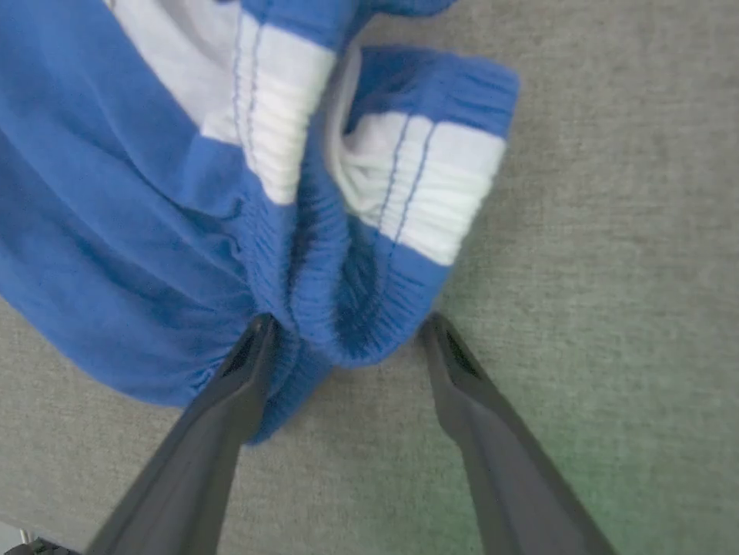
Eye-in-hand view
The depth of the gathered waistband @ [322, 292] is 3.2 inches.
The distance between the lens and point [569, 387] is 3.4 inches.
In this image, the depth of point [346, 471] is roughly 3.8 inches.
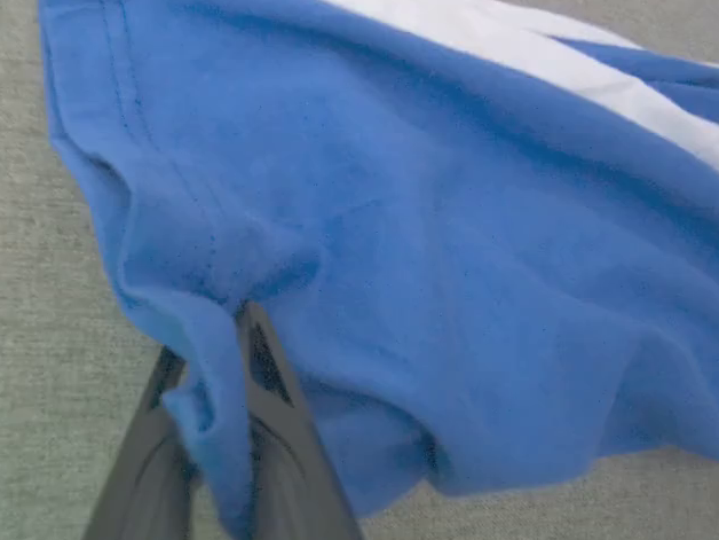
The depth of point [657, 24] is 11.8 inches.
The distance between the lens and point [79, 390] is 4.6 inches.
In this image, the depth of point [455, 526] is roughly 6.2 inches.
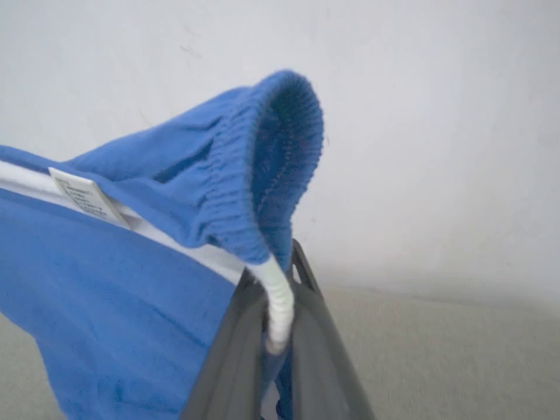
The depth of point [523, 245] is 16.8 inches.
The distance between the lens and point [36, 122] is 20.2 inches.
In this image, the depth of point [280, 44] is roughly 13.4 inches.
